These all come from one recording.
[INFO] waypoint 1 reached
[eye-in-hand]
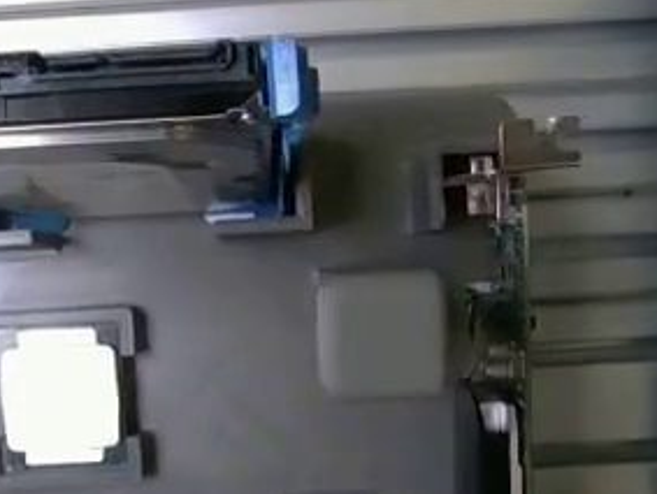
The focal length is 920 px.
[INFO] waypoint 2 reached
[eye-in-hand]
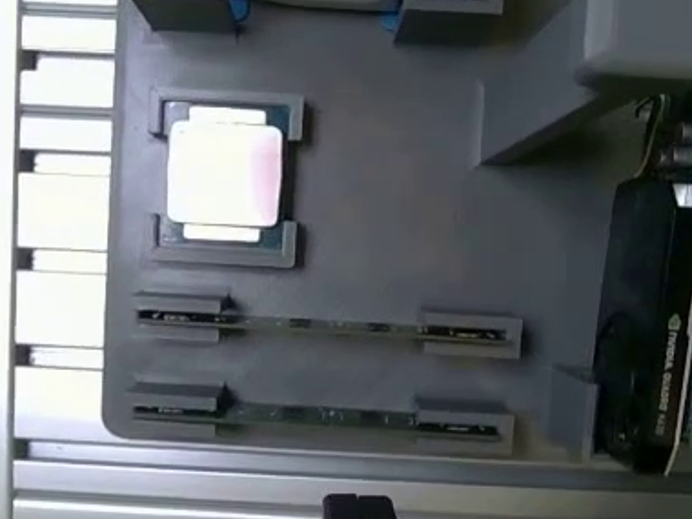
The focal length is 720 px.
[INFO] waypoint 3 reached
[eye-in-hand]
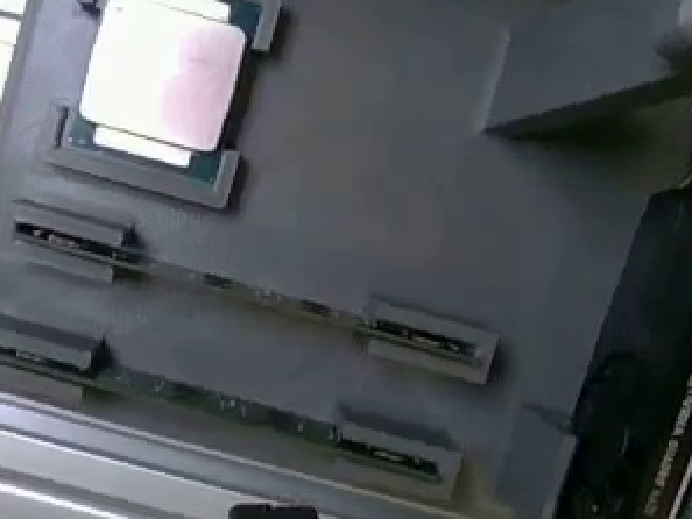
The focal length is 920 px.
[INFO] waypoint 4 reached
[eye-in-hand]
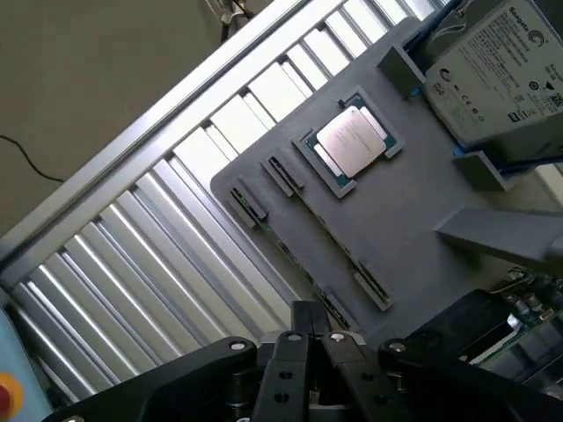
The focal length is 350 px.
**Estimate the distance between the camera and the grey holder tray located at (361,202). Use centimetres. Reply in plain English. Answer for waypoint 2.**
The grey holder tray located at (361,202) sits 28.5cm from the camera.

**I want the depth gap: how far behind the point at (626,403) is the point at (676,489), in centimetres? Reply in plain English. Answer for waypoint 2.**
The point at (676,489) is more remote from the camera than the point at (626,403) by 6.7cm.

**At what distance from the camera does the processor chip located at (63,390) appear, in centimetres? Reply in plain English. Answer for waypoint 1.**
The processor chip located at (63,390) appears at a camera distance of 32.1cm.

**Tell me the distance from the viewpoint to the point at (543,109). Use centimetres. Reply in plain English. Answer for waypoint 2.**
Measured from the camera, the point at (543,109) is 20.8cm away.

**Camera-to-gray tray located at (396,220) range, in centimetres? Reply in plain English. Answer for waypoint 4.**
The distance between the lens and the gray tray located at (396,220) is 27.5cm.

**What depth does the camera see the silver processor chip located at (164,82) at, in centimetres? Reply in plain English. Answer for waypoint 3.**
By my estimate, the silver processor chip located at (164,82) is 26.1cm from the camera.

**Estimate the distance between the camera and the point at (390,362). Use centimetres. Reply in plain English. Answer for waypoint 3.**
The point at (390,362) lies at roughly 28.8cm from the camera.

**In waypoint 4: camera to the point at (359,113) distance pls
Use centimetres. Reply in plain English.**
Looking through the camera, the point at (359,113) is about 25.5cm away.

